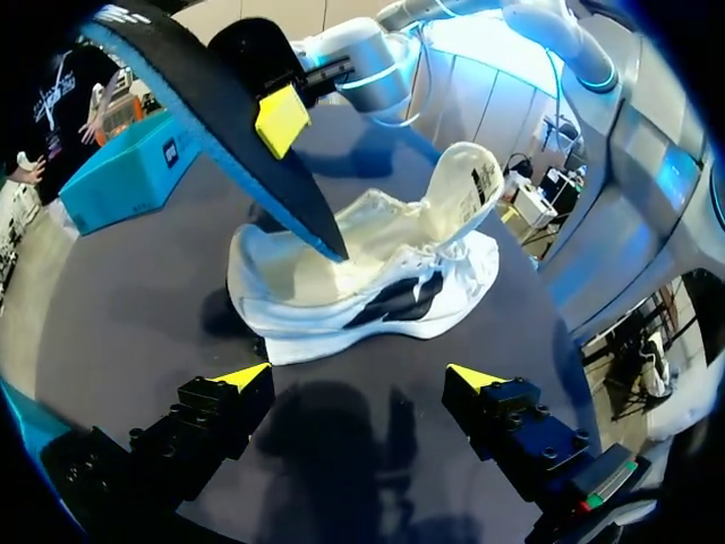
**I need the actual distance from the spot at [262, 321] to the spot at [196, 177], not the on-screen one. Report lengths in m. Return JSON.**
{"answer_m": 0.427}

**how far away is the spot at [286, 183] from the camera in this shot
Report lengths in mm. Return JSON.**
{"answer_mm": 90}

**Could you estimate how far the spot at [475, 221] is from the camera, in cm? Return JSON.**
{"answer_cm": 12.9}

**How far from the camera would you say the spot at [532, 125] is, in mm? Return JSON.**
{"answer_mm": 1683}

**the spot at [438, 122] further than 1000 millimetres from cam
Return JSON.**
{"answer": true}

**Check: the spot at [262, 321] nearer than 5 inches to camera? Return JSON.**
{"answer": false}

